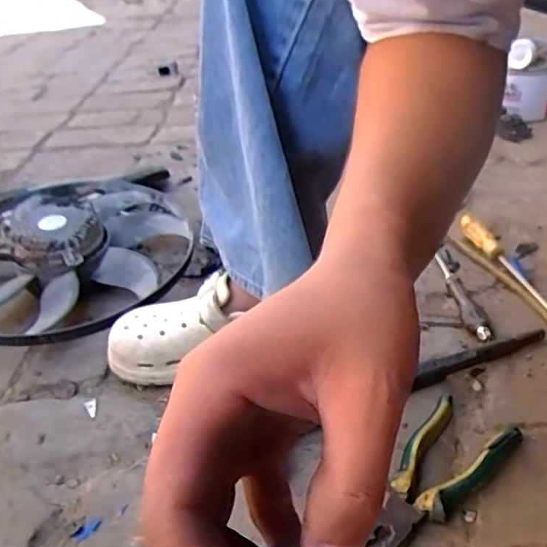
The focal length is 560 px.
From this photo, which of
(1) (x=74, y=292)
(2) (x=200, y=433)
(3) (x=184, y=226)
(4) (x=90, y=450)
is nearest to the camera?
(2) (x=200, y=433)

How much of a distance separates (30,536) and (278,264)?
31.9 centimetres

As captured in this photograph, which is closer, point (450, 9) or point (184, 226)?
point (450, 9)

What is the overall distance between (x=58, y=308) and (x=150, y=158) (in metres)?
0.558

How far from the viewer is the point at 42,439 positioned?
0.576 m

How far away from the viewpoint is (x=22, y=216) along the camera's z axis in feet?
2.853

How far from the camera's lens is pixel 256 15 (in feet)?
1.447

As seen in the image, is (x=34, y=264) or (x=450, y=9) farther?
(x=34, y=264)

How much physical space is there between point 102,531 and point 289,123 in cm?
38.2

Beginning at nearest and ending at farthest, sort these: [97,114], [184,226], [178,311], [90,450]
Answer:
[90,450] < [178,311] < [184,226] < [97,114]

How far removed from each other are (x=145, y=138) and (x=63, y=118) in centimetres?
29.0

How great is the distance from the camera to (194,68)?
1644 mm

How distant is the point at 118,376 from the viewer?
631 millimetres

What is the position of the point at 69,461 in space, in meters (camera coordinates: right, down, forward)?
(-0.200, 0.185, 0.552)

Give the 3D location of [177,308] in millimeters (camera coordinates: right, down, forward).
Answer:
(-104, 39, 622)

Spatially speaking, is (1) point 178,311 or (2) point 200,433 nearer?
(2) point 200,433

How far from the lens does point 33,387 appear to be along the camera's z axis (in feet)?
2.091

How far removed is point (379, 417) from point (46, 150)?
125.7cm

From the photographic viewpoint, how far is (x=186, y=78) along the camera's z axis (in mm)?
1601

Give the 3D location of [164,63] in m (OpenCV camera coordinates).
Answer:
(-0.309, -0.596, 1.709)

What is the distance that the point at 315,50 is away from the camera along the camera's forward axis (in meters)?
0.452

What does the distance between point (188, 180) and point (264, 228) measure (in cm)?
60.3

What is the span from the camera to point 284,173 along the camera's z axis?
46.7 centimetres
